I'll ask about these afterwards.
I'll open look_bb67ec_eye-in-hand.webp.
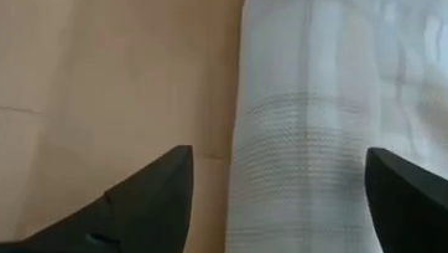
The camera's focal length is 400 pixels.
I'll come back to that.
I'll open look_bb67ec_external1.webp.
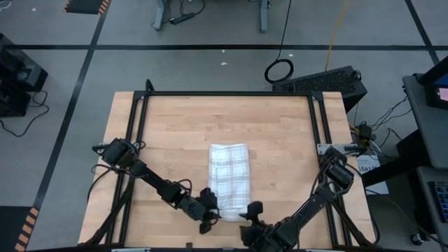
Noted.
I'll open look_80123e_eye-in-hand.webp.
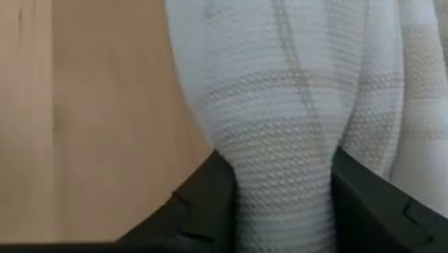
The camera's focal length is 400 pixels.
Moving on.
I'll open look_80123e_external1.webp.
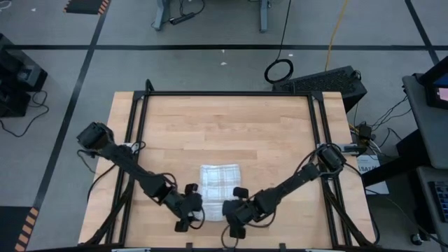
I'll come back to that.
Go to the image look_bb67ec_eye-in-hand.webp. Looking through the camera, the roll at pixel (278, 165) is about 5.0 inches away.
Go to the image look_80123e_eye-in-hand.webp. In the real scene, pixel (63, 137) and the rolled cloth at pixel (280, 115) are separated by 3.0 inches, point to point.
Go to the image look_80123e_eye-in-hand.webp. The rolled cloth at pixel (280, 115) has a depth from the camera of 3.4 inches.
